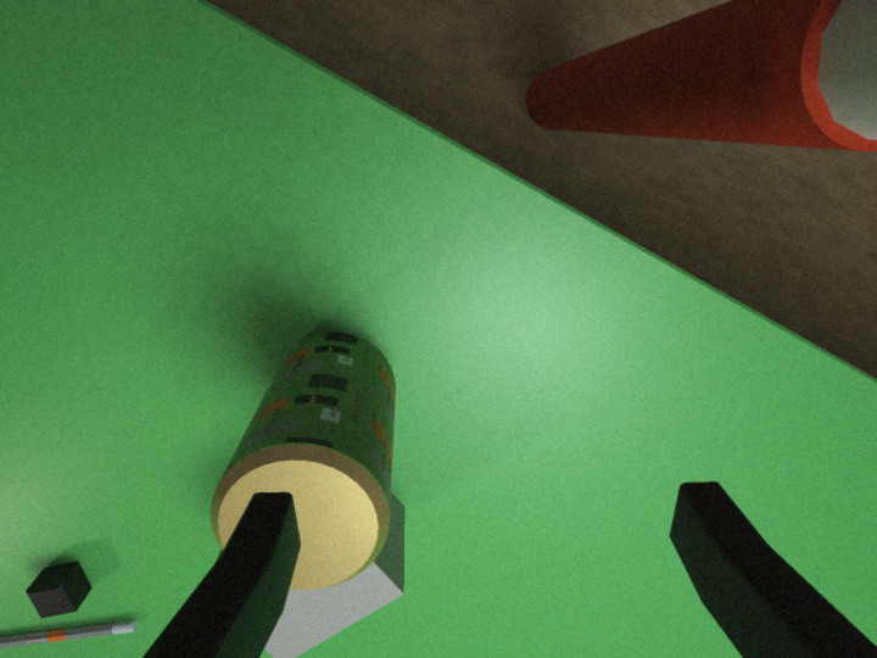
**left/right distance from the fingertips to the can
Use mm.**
left 52 mm

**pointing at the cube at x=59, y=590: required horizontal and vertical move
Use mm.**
left 234 mm, down 185 mm

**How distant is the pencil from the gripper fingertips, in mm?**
372 mm

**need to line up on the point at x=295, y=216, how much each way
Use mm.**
left 82 mm, up 25 mm

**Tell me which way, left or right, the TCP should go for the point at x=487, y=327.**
right

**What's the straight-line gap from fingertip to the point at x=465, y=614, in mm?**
291 mm

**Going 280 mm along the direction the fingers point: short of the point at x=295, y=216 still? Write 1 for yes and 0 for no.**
0

